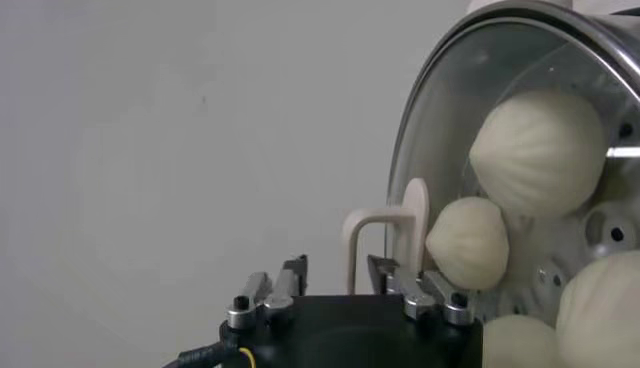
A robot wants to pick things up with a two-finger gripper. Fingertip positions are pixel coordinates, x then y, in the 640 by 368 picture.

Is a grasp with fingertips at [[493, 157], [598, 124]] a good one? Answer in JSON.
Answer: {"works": true}

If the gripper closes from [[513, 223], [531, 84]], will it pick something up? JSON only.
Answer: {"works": true}

